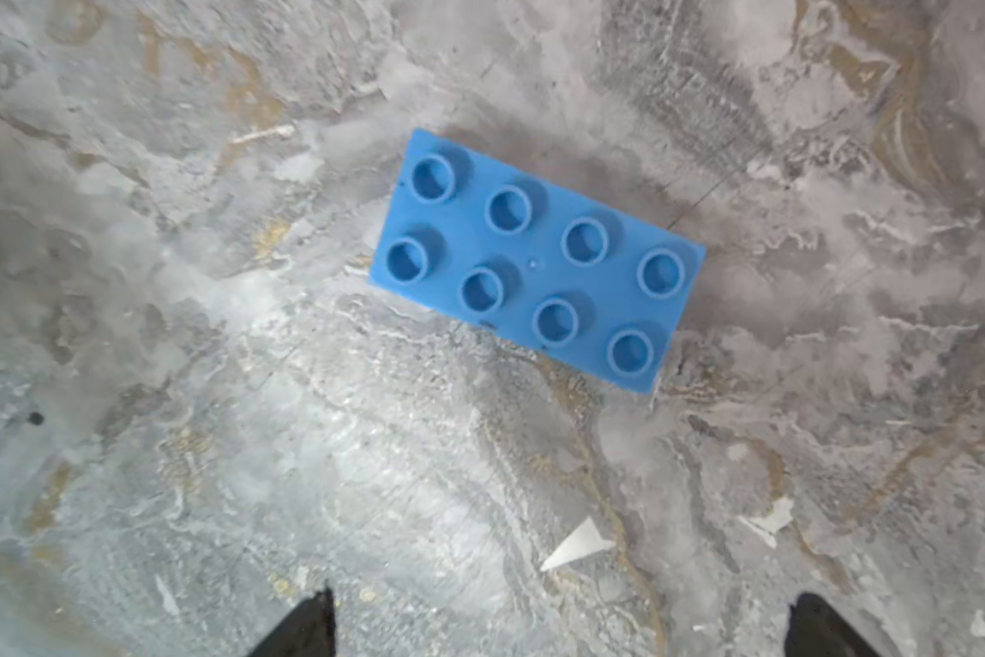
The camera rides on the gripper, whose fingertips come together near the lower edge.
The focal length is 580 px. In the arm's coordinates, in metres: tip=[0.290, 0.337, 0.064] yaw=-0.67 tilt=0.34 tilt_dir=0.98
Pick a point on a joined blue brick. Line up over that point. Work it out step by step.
Joined blue brick: at (507, 252)
Spot straight below the gripper: (574, 488)
Offset right in the picture ~ -0.015 m
Offset up in the picture ~ 0.057 m
Picture right, in the arm's axes = (cos(yaw), sin(yaw)) = (cos(-0.67), sin(-0.67)) = (0.784, -0.621)
Picture up, in the arm's axes = (-sin(yaw), cos(yaw)) = (0.621, 0.784)
Move = offset right * picture right + offset up * picture up = -0.015 * (0.784, -0.621) + 0.057 * (0.621, 0.784) = (0.024, 0.054) m
Goal = tip + move = (0.290, 0.337) + (0.024, 0.054) = (0.314, 0.391) m
Distance to move = sqrt(0.024**2 + 0.054**2) = 0.059 m
Lined up to begin with (within 0.02 m)? 0.059 >= 0.02, so no
